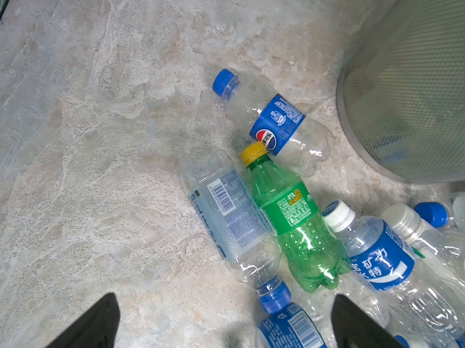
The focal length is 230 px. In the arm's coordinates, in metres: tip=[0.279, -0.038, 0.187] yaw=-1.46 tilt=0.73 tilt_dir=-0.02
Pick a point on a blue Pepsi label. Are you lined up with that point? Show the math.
Blue Pepsi label: at (279, 121)
Where the gripper would land if it went straight down: (203, 260)
Gap right in the picture ≈ 0.078 m
Gap up in the picture ≈ 0.140 m
Picture right, in the arm's axes = (cos(yaw), sin(yaw)) = (cos(-1.46), sin(-1.46)) = (0.111, -0.994)
Picture up, in the arm's axes = (-sin(yaw), cos(yaw)) = (0.994, 0.111)
Move = gap right × picture right + gap up × picture up = 0.078 × (0.111, -0.994) + 0.140 × (0.994, 0.111) = (0.148, -0.062) m
Target = tip + move = (0.279, -0.038) + (0.148, -0.062) = (0.427, -0.100) m
Distance to move = √(0.148² + (-0.062)²) = 0.160 m
Lined up (within 0.02 m)? 0.160 ≥ 0.02, so no
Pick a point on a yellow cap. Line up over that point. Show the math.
Yellow cap: at (256, 150)
Where the gripper would land if it went straight down: (203, 260)
Gap right in the picture ≈ 0.054 m
Gap up in the picture ≈ 0.113 m
Picture right, in the arm's axes = (cos(yaw), sin(yaw)) = (cos(-1.46), sin(-1.46)) = (0.111, -0.994)
Picture up, in the arm's axes = (-sin(yaw), cos(yaw)) = (0.994, 0.111)
Move = gap right × picture right + gap up × picture up = 0.054 × (0.111, -0.994) + 0.113 × (0.994, 0.111) = (0.118, -0.041) m
Target = tip + move = (0.279, -0.038) + (0.118, -0.041) = (0.397, -0.079) m
Distance to move = √(0.118² + (-0.041)²) = 0.125 m
Lined up to begin with (within 0.02 m)? 0.125 ≥ 0.02, so no
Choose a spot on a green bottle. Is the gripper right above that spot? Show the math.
Green bottle: at (318, 260)
Where the gripper would land if it went straight down: (203, 260)
Gap right in the picture ≈ 0.110 m
Gap up in the picture ≈ 0.004 m
Picture right, in the arm's axes = (cos(yaw), sin(yaw)) = (cos(-1.46), sin(-1.46)) = (0.111, -0.994)
Picture up, in the arm's axes = (-sin(yaw), cos(yaw)) = (0.994, 0.111)
Move = gap right × picture right + gap up × picture up = 0.110 × (0.111, -0.994) + 0.004 × (0.994, 0.111) = (0.016, -0.109) m
Target = tip + move = (0.279, -0.038) + (0.016, -0.109) = (0.295, -0.147) m
Distance to move = √(0.016² + (-0.109)²) = 0.110 m
Lined up (within 0.02 m)? 0.110 ≥ 0.02, so no
